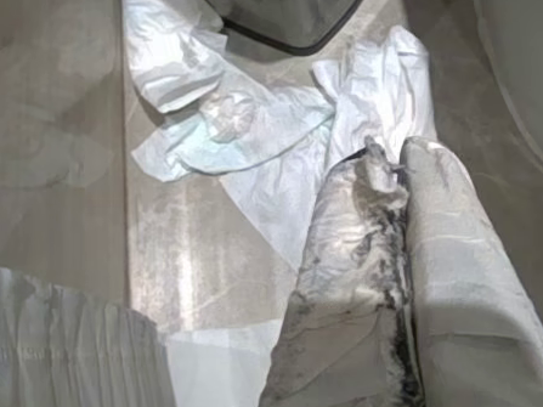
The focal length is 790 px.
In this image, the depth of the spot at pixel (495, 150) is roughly 676 mm.
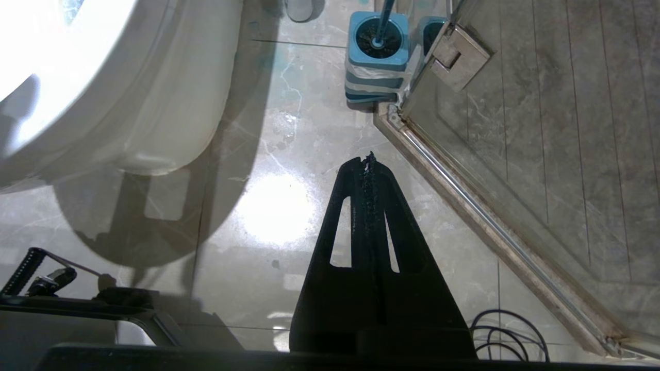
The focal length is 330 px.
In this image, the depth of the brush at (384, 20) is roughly 519 mm.
